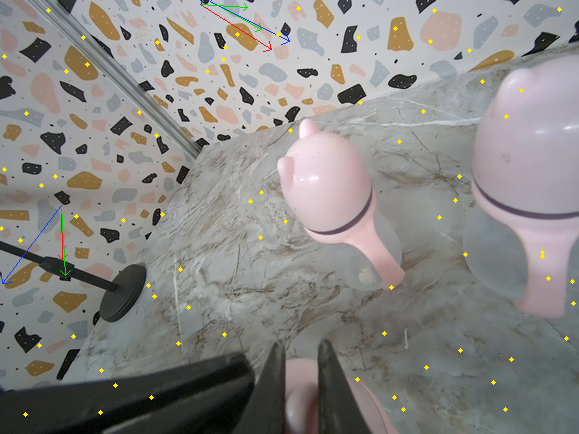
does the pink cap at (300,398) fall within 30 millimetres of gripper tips yep
